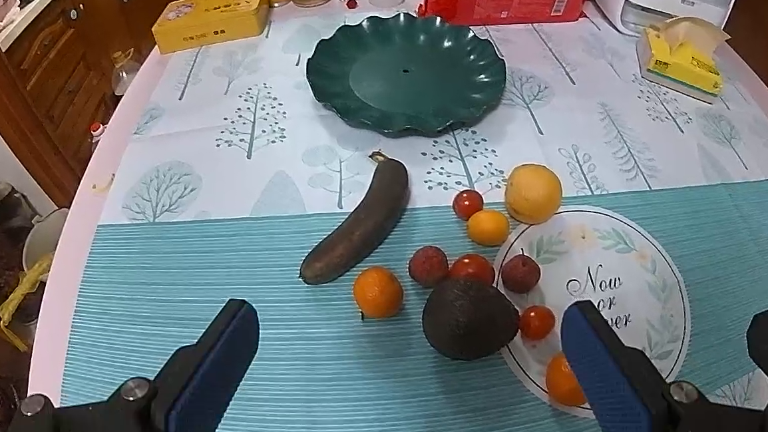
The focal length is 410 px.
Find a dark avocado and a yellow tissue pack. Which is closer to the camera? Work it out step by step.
Dark avocado: at (470, 319), depth ≈ 25.9 cm
Yellow tissue pack: at (681, 54), depth ≈ 47.5 cm
Comparison: 25.9 < 47.5
Answer: dark avocado
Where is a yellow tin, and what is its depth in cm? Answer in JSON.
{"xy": [210, 19], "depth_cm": 51.8}
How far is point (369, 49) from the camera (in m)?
0.52
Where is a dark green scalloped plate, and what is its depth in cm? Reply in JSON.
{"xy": [405, 73], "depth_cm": 48.5}
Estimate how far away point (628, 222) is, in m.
0.37
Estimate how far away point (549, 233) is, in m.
0.36
